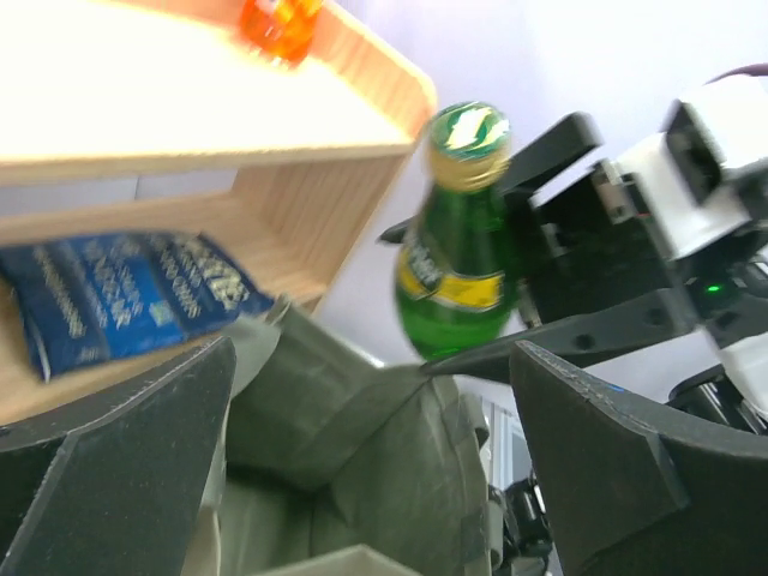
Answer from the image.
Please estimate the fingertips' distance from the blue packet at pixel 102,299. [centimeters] I'd put it at 33.9 cm.
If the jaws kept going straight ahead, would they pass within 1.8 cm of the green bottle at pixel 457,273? no
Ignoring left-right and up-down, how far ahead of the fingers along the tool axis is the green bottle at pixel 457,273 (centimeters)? I'd say 5.7 cm.
